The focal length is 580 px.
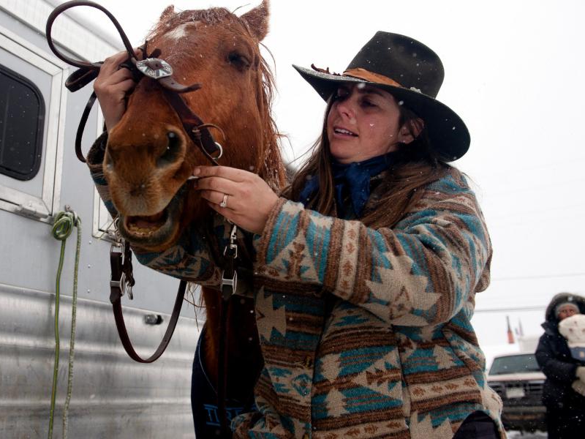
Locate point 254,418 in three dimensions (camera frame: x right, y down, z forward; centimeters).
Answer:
(-13, 68, 198)

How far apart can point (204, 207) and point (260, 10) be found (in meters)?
1.12

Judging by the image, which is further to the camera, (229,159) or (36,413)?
(36,413)

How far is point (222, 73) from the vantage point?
2.07 meters

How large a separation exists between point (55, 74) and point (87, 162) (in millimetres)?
1530

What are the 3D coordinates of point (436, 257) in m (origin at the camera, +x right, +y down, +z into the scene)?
(0.39, 0.11, 1.62)

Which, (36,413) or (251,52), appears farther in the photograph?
(36,413)

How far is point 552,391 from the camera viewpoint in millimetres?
5578

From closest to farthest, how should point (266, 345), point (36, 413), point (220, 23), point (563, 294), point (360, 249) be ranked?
point (360, 249), point (266, 345), point (220, 23), point (36, 413), point (563, 294)

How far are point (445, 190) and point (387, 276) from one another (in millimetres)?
526

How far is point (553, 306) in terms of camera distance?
603cm

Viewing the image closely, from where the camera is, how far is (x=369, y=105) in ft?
7.26

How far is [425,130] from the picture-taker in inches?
88.1

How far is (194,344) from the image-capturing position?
152 inches

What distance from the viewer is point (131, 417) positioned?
3223mm

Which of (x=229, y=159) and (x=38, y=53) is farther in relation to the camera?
(x=38, y=53)

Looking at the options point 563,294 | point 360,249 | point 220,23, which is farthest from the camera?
point 563,294

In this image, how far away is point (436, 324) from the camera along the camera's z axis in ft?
5.41

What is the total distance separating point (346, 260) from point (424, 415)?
527 millimetres

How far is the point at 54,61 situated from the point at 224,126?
1.74 meters

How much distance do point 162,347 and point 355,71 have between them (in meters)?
1.32

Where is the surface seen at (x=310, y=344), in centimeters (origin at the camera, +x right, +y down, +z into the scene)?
(5, 39, 180)

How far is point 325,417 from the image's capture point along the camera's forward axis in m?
1.70
